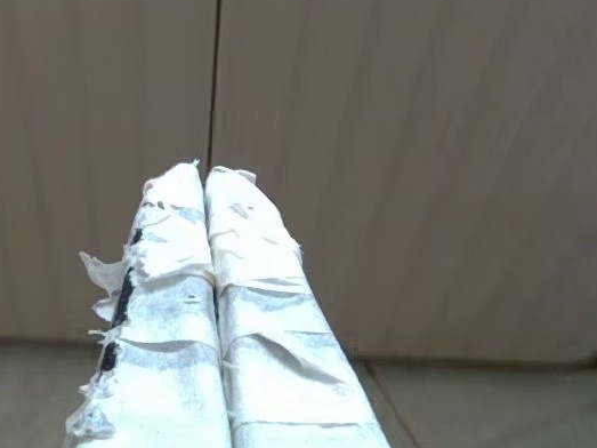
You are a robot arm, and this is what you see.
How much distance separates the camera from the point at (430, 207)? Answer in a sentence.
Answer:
In camera coordinates, the point at (430, 207) has a depth of 68.2 cm.
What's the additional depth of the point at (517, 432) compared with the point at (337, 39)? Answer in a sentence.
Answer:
The offset in depth of the point at (517, 432) relative to the point at (337, 39) is 33.9 cm.
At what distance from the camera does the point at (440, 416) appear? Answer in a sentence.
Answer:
From the look of it, the point at (440, 416) is 88.0 cm from the camera.
